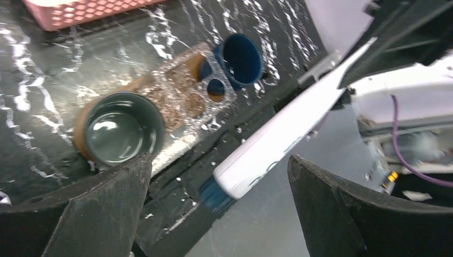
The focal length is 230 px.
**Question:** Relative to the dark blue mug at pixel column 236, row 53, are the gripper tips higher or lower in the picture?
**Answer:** lower

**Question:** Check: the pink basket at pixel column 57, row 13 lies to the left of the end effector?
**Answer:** yes

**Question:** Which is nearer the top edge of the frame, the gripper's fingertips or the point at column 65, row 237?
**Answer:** the gripper's fingertips

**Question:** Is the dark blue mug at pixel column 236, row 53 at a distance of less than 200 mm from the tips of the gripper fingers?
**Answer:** no

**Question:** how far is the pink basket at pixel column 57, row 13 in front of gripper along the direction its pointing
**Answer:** 213 mm

